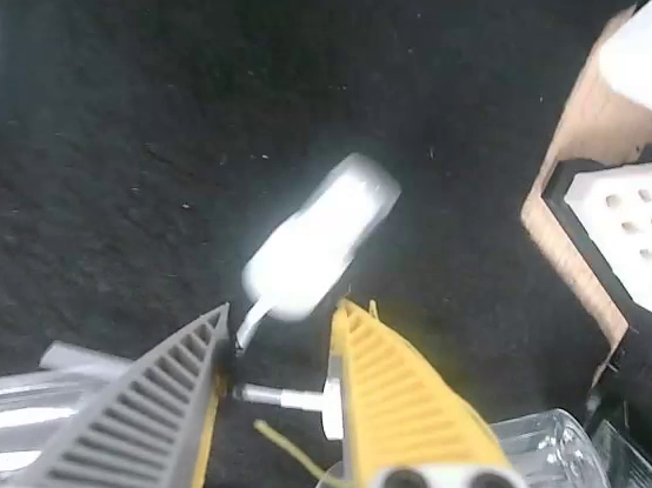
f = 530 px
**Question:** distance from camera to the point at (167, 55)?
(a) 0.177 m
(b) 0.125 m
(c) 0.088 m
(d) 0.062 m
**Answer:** (a) 0.177 m

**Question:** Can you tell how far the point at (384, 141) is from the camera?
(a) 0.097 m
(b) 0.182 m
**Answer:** (b) 0.182 m

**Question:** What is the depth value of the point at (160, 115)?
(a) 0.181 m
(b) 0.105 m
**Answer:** (a) 0.181 m

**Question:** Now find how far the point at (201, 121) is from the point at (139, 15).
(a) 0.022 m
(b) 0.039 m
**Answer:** (b) 0.039 m

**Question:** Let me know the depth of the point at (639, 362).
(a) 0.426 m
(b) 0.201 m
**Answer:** (b) 0.201 m

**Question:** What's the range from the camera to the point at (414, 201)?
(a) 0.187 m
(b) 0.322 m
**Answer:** (a) 0.187 m

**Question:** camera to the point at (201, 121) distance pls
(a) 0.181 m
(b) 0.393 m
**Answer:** (a) 0.181 m

